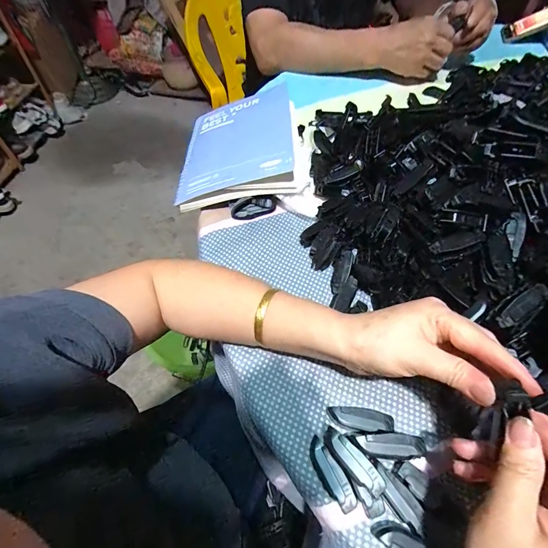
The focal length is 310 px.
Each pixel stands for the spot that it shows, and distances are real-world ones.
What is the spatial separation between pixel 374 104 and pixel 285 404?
553 mm

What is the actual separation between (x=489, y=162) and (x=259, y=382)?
0.310m

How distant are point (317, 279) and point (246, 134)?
0.284 meters

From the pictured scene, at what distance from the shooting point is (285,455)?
27.2 centimetres

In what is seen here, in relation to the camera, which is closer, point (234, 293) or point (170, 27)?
point (234, 293)

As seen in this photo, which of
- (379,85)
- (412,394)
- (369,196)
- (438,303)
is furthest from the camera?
(379,85)

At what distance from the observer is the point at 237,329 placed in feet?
1.000

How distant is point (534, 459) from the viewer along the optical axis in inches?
6.87

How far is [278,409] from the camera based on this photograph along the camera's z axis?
0.944 feet

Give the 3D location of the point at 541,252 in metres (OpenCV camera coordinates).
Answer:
(0.231, -0.019, 0.272)

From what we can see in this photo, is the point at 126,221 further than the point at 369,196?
Yes

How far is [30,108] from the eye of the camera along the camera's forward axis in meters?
1.935

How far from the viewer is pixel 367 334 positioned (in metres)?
0.226

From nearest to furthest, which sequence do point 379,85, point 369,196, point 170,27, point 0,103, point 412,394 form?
point 412,394
point 369,196
point 379,85
point 0,103
point 170,27

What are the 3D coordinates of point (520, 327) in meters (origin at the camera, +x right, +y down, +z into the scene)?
(0.213, 0.046, 0.271)

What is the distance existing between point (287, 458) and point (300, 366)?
80mm

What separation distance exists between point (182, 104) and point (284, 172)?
239.7 centimetres

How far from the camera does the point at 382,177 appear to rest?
0.397 m

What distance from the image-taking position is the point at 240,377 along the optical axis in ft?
1.012

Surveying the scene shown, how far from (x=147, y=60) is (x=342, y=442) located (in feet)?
9.423

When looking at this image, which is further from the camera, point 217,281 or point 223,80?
point 223,80

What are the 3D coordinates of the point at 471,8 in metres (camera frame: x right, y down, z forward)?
(0.364, -0.490, 0.581)

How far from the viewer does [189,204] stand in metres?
0.426
